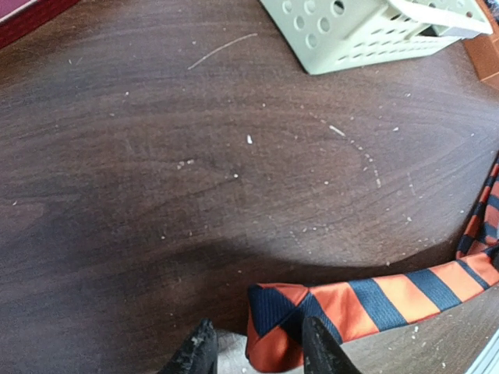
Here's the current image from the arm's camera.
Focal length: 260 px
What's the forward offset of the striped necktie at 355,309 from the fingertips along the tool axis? 2.5 cm
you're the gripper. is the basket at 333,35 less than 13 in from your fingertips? yes
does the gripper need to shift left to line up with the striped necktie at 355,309 no
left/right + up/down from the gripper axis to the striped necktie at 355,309 right: 5.1 cm, down: 2.1 cm
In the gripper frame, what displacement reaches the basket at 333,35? right: 3.9 cm, up: 11.4 cm, forward: 8.2 cm
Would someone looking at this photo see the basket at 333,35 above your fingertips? yes
